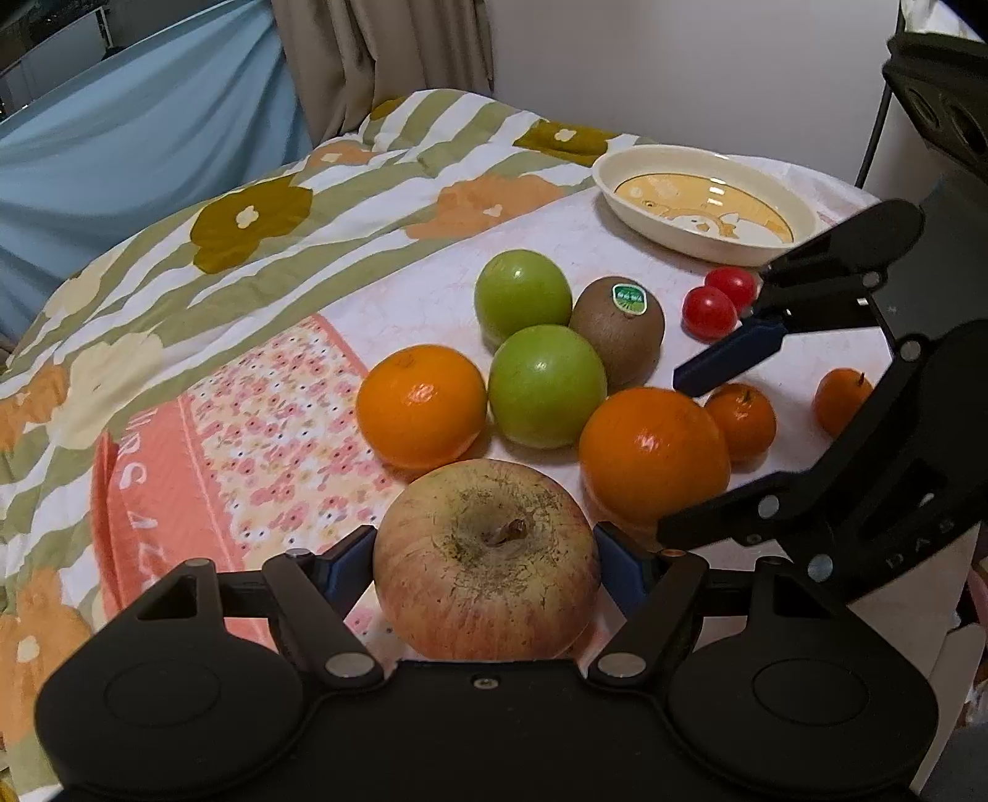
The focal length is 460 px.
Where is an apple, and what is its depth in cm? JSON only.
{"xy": [486, 559], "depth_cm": 11.9}
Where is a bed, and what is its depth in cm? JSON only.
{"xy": [186, 260], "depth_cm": 69.9}
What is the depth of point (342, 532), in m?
0.194
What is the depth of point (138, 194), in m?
0.891
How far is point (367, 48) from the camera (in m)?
0.838
